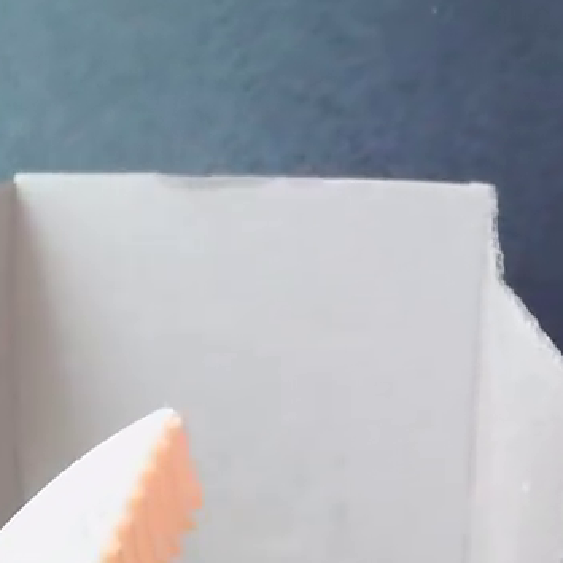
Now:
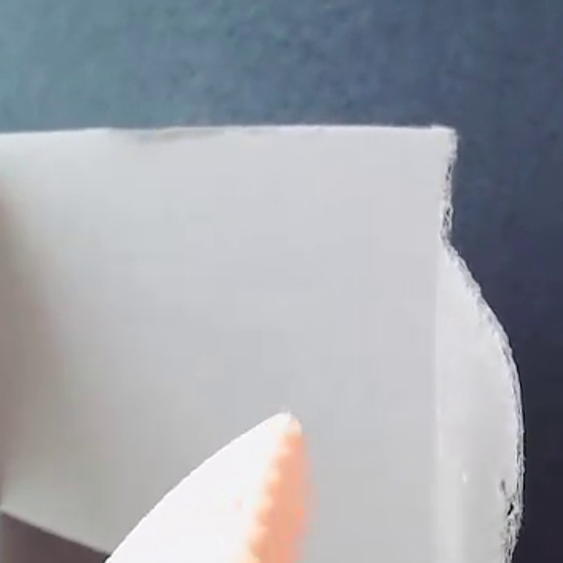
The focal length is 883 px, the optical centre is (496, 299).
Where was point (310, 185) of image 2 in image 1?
[351, 231]
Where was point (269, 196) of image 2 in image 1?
[311, 240]
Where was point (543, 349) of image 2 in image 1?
hidden
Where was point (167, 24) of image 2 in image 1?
[185, 74]
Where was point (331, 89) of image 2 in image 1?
[348, 145]
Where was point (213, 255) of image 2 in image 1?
[254, 295]
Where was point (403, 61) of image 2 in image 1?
[418, 119]
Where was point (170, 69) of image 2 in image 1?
[189, 118]
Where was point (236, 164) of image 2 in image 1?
[278, 209]
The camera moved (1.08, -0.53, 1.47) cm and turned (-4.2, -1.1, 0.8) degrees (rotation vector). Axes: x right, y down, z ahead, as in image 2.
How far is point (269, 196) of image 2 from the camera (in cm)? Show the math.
Same point in image 1: (311, 240)
Lens distortion: too large to triangulate
Depth ≈ 19.7 cm
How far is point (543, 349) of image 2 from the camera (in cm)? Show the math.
Same point in image 1: hidden, so can't triangulate
Depth ≈ 30.6 cm
